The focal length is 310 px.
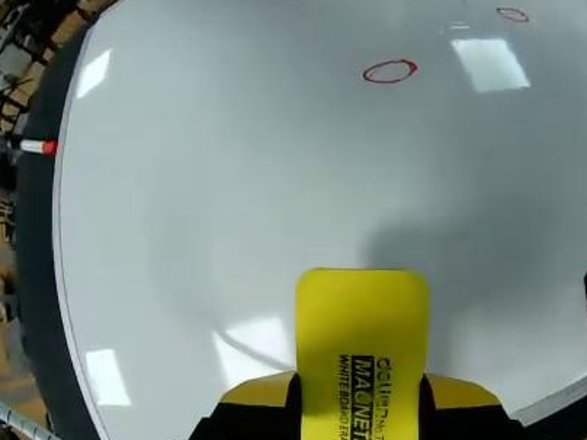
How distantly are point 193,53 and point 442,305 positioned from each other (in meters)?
0.290

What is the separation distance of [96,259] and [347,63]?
264 mm

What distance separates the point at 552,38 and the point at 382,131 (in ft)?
0.666

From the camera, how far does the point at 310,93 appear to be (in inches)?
8.13

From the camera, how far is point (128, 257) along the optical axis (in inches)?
8.87

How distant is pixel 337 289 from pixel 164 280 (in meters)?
0.156

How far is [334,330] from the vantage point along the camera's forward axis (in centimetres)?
10.3

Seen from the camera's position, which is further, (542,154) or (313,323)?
(542,154)

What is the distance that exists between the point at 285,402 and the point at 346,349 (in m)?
0.030

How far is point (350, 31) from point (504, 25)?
0.451 ft

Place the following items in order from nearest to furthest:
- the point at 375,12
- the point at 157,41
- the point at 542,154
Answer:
the point at 542,154
the point at 375,12
the point at 157,41

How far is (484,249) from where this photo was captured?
0.161 metres

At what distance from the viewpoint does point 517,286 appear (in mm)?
151

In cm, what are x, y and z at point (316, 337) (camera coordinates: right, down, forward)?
(0.7, 4.2, 10.4)

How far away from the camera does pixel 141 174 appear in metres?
0.234

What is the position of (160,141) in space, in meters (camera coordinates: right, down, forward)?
(-0.113, -0.066, 0.235)

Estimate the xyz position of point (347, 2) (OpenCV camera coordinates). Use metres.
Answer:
(0.035, -0.192, 0.217)

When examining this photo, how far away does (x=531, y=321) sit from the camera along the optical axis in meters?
0.144

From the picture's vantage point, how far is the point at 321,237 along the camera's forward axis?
0.615 ft

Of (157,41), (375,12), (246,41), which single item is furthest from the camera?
(157,41)

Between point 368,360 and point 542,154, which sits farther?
point 542,154

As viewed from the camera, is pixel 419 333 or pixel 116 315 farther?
pixel 116 315

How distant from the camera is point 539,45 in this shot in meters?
0.169
